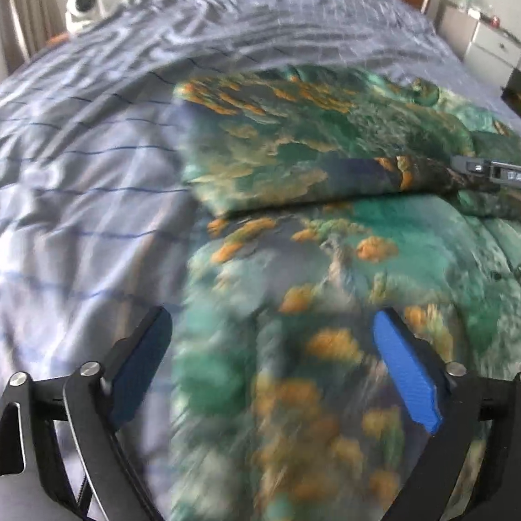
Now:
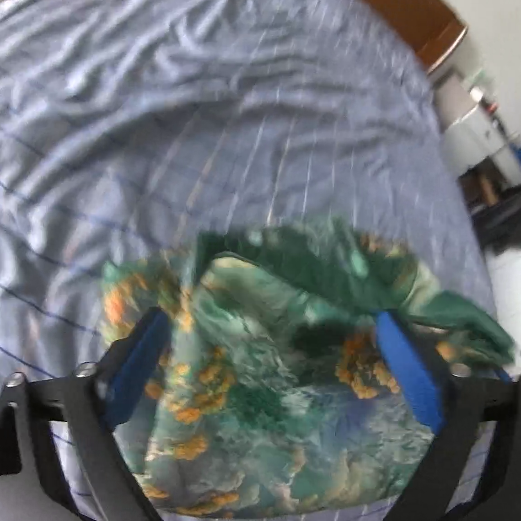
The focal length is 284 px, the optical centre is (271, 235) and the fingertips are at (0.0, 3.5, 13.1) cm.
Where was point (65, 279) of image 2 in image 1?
[79, 202]
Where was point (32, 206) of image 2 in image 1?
[51, 161]
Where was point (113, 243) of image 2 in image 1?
[127, 160]
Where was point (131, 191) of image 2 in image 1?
[143, 124]
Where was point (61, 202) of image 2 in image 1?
[77, 149]
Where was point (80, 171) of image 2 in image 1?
[94, 127]
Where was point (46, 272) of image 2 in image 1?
[62, 203]
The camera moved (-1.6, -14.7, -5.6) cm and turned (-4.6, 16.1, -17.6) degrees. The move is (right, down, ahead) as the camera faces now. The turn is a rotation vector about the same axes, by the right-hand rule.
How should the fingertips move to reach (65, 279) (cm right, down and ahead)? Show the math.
Match in image 1: (79, 202)
Lens distortion: too large to triangulate
Depth by eye ≈ 20.8 cm
Right of the camera ≈ -19.0 cm
Down from the camera ≈ 4.1 cm
Offset = (right, down, depth) - fingertips = (-19.0, 4.1, 20.8) - (0.0, 3.5, 13.1) = (-19.0, 0.6, 7.7) cm
Would closing now pinch that exact spot? no
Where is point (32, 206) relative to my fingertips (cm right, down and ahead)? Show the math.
Match in image 1: (51, 161)
Lens distortion: too large to triangulate
Depth by eye ≈ 21.1 cm
Right of the camera ≈ -24.4 cm
Down from the camera ≈ -3.0 cm
Offset = (right, down, depth) - fingertips = (-24.4, -3.0, 21.1) - (0.0, 3.5, 13.1) = (-24.4, -6.5, 8.0) cm
Would closing now pinch that exact spot? no
